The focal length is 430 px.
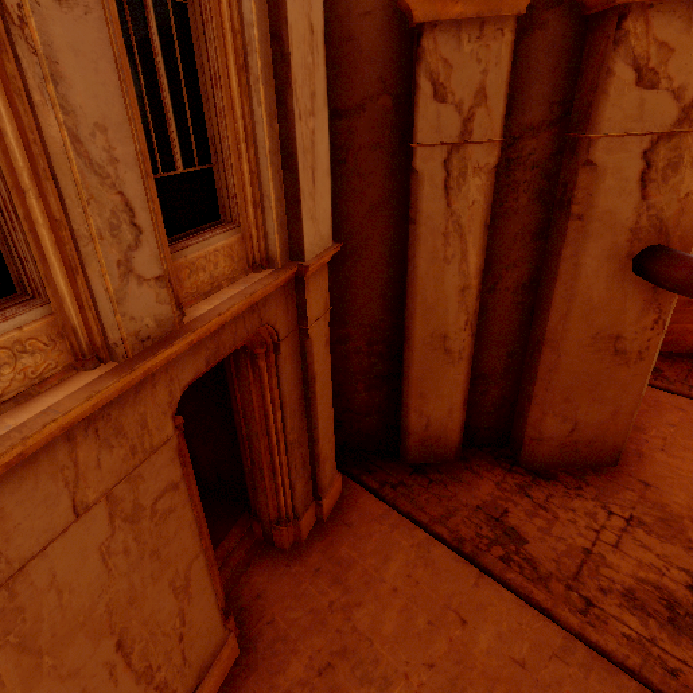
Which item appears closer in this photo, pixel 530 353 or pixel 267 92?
pixel 267 92

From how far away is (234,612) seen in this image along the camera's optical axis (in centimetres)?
614

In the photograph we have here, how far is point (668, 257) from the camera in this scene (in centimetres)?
607

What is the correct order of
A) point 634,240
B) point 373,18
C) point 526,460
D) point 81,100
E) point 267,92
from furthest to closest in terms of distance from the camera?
point 526,460
point 634,240
point 373,18
point 267,92
point 81,100

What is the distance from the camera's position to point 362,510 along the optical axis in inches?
302

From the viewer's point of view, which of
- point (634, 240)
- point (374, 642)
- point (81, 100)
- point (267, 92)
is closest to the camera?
point (81, 100)

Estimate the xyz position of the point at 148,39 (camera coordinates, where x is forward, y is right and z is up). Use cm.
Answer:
(335, -163, 253)

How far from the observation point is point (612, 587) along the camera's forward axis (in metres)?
6.52

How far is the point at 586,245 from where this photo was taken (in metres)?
6.38

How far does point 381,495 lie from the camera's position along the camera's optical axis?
7917 millimetres

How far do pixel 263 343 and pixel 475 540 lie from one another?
188 inches

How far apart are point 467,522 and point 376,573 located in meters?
1.83

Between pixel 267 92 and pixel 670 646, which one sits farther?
pixel 670 646

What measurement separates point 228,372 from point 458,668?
15.4ft

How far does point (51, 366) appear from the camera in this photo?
2906 mm

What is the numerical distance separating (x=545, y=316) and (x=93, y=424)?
6.61 meters

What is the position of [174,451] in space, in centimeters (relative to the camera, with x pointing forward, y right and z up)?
(390, -160, -96)

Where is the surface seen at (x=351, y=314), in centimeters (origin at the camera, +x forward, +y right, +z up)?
(744, 7, 57)

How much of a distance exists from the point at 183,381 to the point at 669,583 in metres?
7.30

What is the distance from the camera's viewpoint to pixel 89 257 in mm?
2777

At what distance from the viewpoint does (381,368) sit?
8.00m

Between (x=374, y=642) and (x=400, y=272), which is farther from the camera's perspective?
(x=400, y=272)

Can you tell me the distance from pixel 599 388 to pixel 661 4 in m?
5.32
